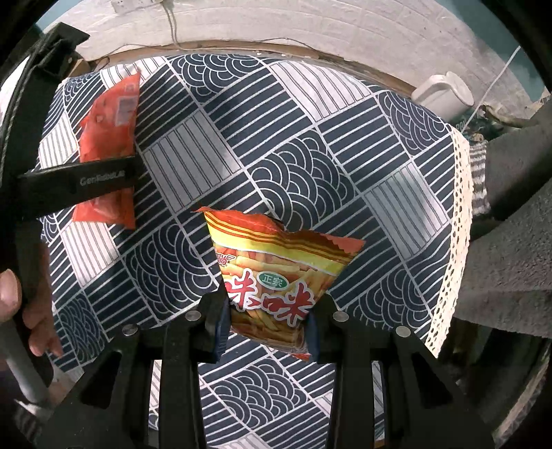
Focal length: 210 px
Q1. How far away from the viewer does the surface at x=247, y=295 sit?
A1. 9.4 cm

Q2. what's the real distance the surface at x=348, y=151 to the surface at x=247, y=295
A2. 15.1 cm

Q3. please estimate depth for the surface at x=238, y=79
A3. 16.2 cm

Q4. Depth of the surface at x=435, y=268 from the viewer?
A4. 15.5 cm

Q5. What's the straight distance from the surface at x=119, y=226 over to the surface at x=156, y=233?
A5. 4.4 cm

Q6. How far into the scene is the surface at x=238, y=109, counting from the camera?
A6. 17.0 cm

